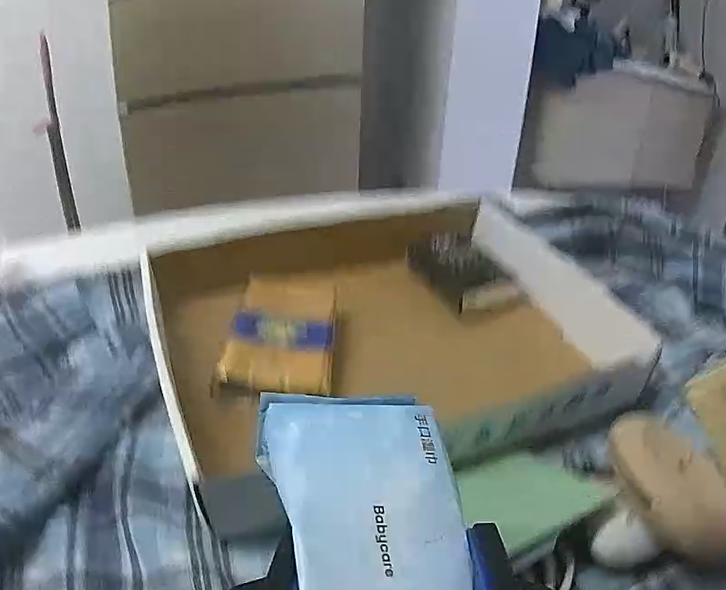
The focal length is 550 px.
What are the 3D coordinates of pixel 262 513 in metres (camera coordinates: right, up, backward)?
(-0.040, -0.082, -0.197)

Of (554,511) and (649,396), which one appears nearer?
(554,511)

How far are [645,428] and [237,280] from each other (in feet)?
0.826

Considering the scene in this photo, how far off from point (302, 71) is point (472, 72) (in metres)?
0.455

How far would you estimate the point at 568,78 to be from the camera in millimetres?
1355

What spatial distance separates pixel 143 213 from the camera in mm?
1146

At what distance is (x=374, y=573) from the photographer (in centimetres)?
9.5

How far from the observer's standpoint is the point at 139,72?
98.9 cm

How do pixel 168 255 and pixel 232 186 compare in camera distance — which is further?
pixel 232 186

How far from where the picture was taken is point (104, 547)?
19.2 cm

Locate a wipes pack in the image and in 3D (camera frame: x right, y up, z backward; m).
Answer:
[378,554], at (0.003, -0.050, -0.098)

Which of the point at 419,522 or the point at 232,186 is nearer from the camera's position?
the point at 419,522

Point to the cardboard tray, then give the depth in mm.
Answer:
(568, 292), 327 mm

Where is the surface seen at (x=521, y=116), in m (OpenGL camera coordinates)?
(0.419, 0.502, -1.413)

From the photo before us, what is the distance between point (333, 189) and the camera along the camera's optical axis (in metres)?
1.284

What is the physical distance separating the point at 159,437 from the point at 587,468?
20.9 centimetres

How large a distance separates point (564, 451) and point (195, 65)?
1048 mm

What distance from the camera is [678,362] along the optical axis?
1.025ft

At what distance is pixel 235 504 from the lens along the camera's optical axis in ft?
0.618
